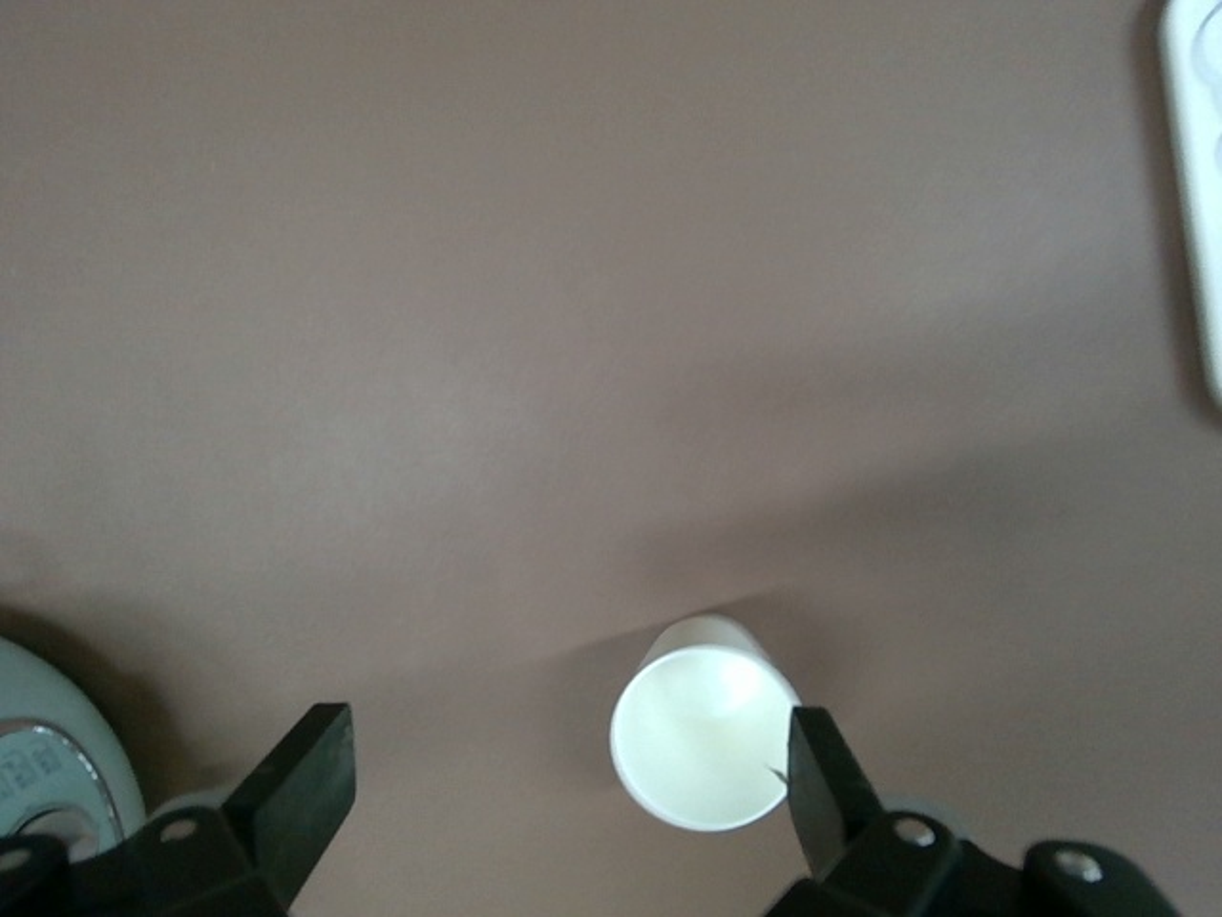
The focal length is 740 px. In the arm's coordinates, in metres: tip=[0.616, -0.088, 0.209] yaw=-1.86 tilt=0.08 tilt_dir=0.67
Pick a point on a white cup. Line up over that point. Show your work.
White cup: pixel (707, 705)
Spot straight below the gripper: (624, 570)
Offset right in the image ≈ 0.040 m
Offset up in the image ≈ -0.069 m
Image right, in the arm's axes = (cos(yaw), sin(yaw)) = (cos(-1.86), sin(-1.86)) = (-0.285, -0.958)
Image up, in the arm's axes = (-sin(yaw), cos(yaw)) = (0.958, -0.285)
Move = offset right · image right + offset up · image up = 0.040 · (-0.285, -0.958) + (-0.069) · (0.958, -0.285) = (-0.078, -0.019) m
Target = tip + move = (0.616, -0.088) + (-0.078, -0.019) = (0.538, -0.107) m
Length of the move = √((-0.078)² + (-0.019)²) = 0.080 m
Lined up before the move (within 0.02 m)? 0.080 ≥ 0.02, so no
